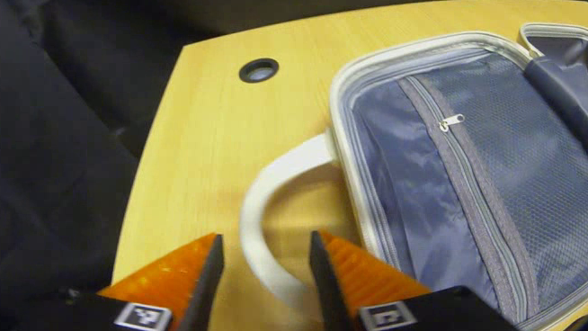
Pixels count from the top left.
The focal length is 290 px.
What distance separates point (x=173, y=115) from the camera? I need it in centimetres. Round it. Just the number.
26
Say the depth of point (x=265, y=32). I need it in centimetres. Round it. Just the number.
35
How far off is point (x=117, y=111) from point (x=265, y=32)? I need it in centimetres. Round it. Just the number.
32
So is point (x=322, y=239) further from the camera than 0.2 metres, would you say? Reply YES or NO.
NO.
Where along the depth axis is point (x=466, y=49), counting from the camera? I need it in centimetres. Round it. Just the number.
20
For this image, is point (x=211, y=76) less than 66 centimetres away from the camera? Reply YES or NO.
YES.
